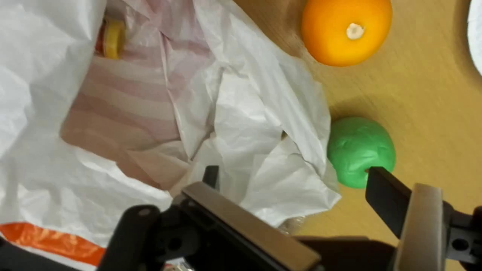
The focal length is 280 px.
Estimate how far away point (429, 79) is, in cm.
30.9
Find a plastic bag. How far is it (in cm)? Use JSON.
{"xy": [205, 87], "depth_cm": 31.7}
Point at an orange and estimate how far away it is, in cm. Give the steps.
Position in the image: (345, 25)
Edges: (301, 33), (387, 33)
Span in the image = 387 - 301 = 86 px
Actual span ≈ 7.5 cm
Depth = focal length × actual span / span in the image = 280 × 7.5 / 86 = 24.4 cm
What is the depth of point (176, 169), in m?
0.351
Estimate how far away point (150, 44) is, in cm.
29.7
